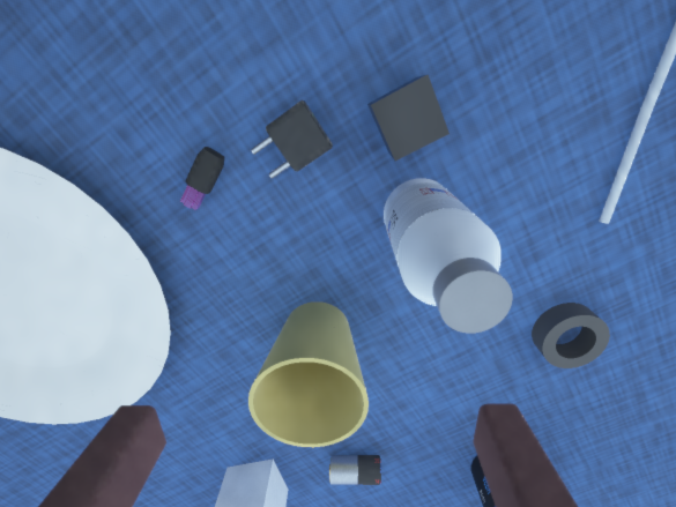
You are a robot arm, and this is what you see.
[request] how far away is the cup near (311, 388) from the camera in this shot
a) 7 cm b) 11 cm c) 28 cm d) 17 cm
[reply] c
[request] In this image, is the cube near (409, 117) over 10 cm away from the camera?
a) No b) Yes
[reply] b
[request] The plug near (296, 138) is how far from the camera?
a) 11 cm b) 23 cm c) 48 cm d) 5 cm
[reply] b
[request] is pixel (301, 30) closer than 50 cm to the camera
a) Yes b) No
[reply] a
